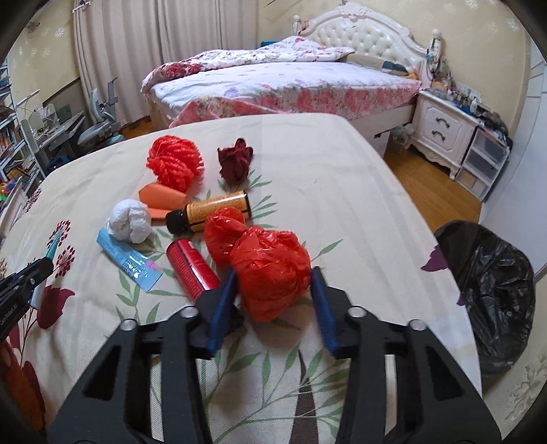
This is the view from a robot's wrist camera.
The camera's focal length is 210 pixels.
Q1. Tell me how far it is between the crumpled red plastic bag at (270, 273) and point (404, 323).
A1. Around 3.9 inches.

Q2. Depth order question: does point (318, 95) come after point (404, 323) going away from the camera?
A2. Yes.

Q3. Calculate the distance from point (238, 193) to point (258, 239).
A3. Around 2.6 inches.

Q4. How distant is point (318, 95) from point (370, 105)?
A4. Around 16.3 inches.

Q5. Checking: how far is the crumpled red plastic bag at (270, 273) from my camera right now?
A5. Around 3.7 inches.

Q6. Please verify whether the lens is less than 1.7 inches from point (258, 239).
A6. No.

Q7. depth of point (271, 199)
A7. Around 7.4 inches.

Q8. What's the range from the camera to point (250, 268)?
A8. Around 3.7 inches.

